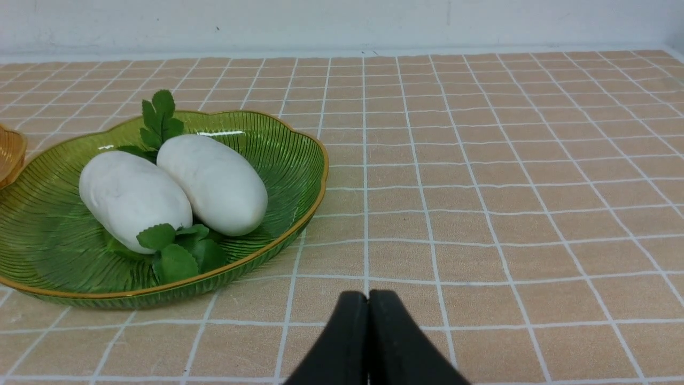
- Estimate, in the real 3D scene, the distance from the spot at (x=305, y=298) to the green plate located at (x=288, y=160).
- 15.7 cm
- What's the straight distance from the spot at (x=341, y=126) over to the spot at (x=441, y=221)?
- 19.4 cm
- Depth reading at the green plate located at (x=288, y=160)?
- 43.5 cm
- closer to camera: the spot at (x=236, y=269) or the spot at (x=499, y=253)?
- the spot at (x=236, y=269)
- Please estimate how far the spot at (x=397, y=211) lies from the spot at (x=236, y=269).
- 14.9 cm
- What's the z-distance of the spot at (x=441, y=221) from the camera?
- 38.7 cm
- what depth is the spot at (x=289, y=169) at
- 42.8 cm
